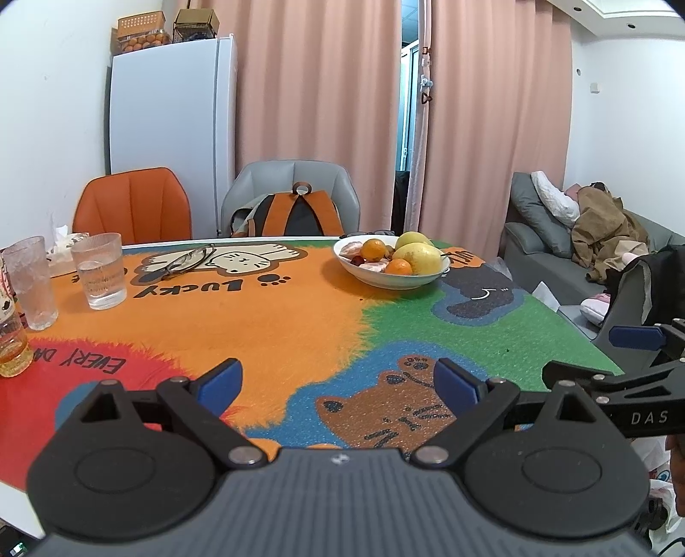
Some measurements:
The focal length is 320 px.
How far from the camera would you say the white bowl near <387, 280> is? 47.3 cm
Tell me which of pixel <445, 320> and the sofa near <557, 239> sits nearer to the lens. pixel <445, 320>
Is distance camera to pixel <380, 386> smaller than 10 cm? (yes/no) no
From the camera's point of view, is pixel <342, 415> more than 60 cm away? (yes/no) no
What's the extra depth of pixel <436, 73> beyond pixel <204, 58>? 57.4 cm
